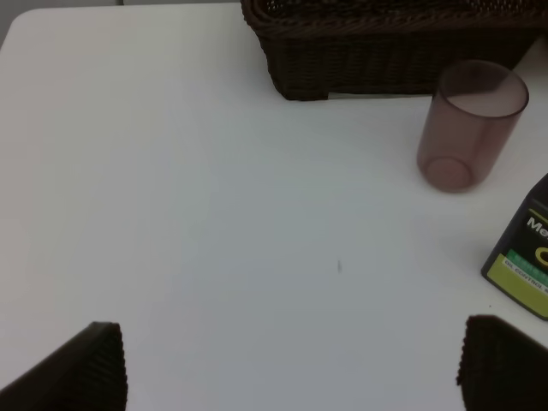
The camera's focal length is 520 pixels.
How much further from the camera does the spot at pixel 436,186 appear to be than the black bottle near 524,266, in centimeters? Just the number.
10.3

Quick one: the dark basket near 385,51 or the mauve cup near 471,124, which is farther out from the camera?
dark basket

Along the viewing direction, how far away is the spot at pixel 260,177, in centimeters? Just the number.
49.4

